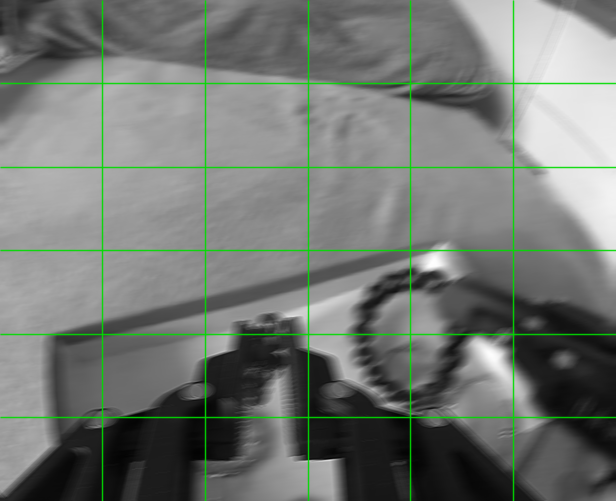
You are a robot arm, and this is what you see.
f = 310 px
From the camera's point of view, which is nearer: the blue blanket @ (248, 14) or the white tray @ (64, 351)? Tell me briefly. The white tray sits closer.
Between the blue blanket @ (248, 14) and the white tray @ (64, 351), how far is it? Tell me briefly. Straight line: 691 mm.
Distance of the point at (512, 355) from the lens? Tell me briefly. 99 mm from the camera.
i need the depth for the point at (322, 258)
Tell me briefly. Looks like 257 mm.
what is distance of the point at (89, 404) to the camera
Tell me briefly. That's 125 mm.
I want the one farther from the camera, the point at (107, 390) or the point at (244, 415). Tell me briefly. The point at (107, 390) lies farther out.
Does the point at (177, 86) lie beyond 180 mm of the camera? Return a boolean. true
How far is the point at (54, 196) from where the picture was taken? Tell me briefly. Around 208 mm.
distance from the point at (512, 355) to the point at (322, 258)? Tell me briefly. Approximately 175 mm.
